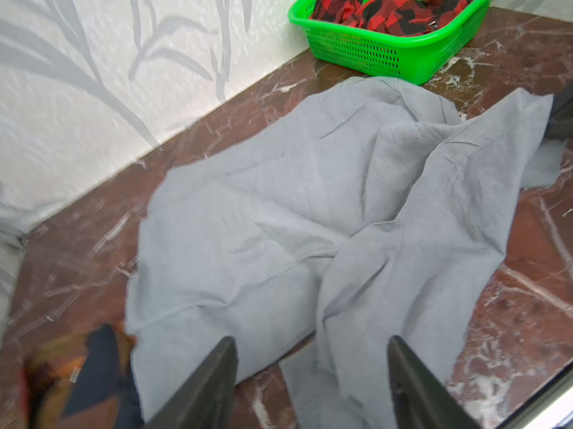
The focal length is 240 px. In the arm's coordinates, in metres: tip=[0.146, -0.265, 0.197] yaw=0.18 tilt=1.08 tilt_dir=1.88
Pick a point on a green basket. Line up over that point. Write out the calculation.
Green basket: at (409, 58)
Going straight down, the gripper lands at: (354, 375)
Error right in the picture: about 0.141 m
Error up in the picture: about 0.400 m
Picture right, in the arm's axes = (cos(yaw), sin(yaw)) = (cos(0.18), sin(0.18)) = (0.984, 0.179)
Picture up, in the arm's axes = (-sin(yaw), cos(yaw)) = (-0.179, 0.984)
Move = error right * picture right + error up * picture up = 0.141 * (0.984, 0.179) + 0.400 * (-0.179, 0.984) = (0.067, 0.419) m
New position = tip + move = (0.146, -0.265) + (0.067, 0.419) = (0.213, 0.154) m
Length of the move = sqrt(0.067^2 + 0.419^2) = 0.424 m
Lined up before moving (within 0.02 m)? 0.424 >= 0.02, so no
